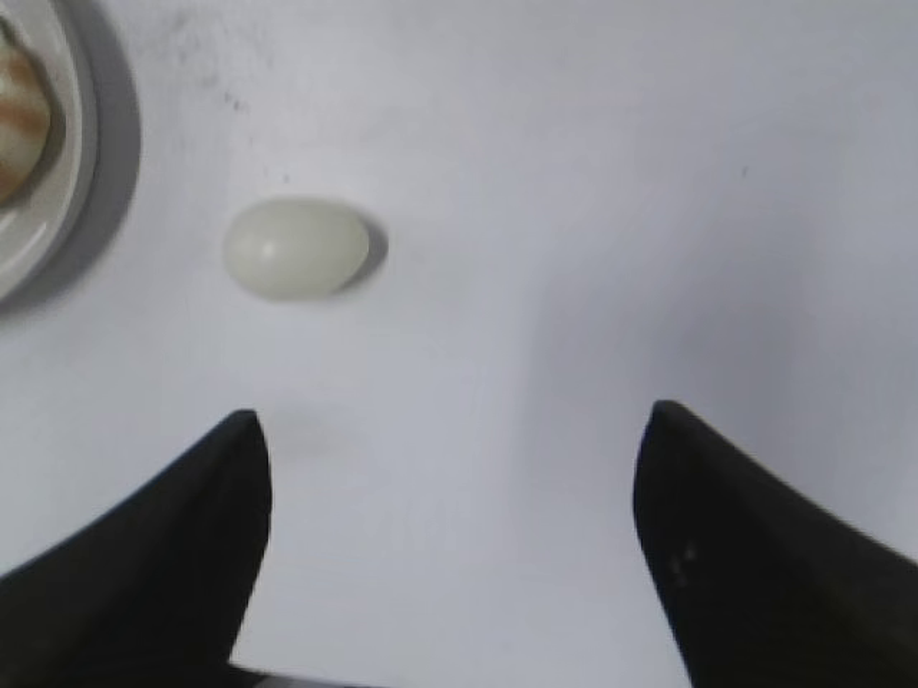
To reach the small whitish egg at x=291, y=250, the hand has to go left.
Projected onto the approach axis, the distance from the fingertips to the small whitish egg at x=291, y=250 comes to 15.9 centimeters.
